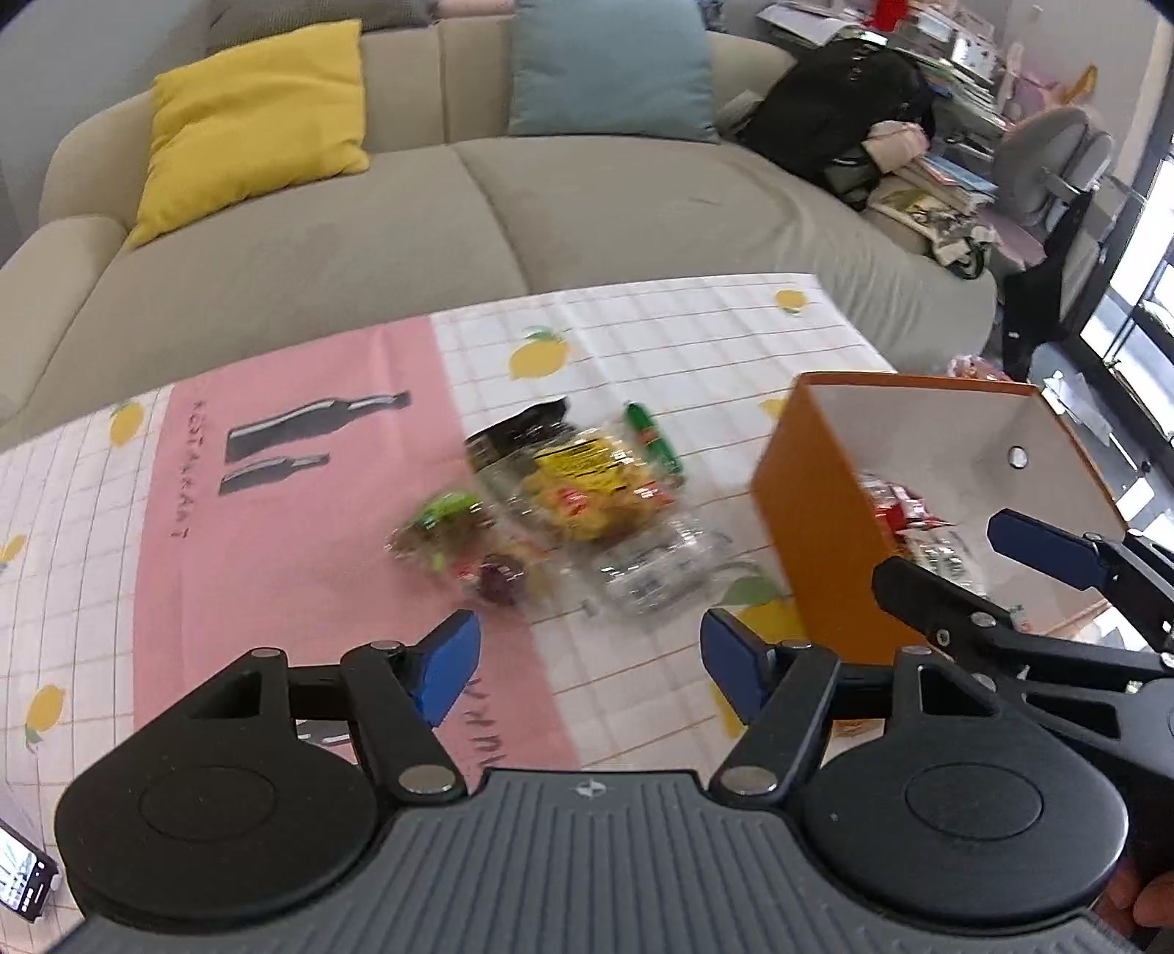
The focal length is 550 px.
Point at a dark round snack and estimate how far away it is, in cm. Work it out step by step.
Pixel: (503, 574)
Edges: (494, 603), (506, 555)
Size in pixels = sqrt((506 - 494)**2 + (603 - 555)**2) = 49 px
Real size ~ 3.1 cm
Distance from the camera = focal length * real size / size in pixels = 550 * 3.1 / 49 = 34.8 cm
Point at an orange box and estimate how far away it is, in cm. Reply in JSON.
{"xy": [943, 439], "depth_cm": 41.9}
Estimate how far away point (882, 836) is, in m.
0.05
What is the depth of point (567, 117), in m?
0.91
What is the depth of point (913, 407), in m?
0.38
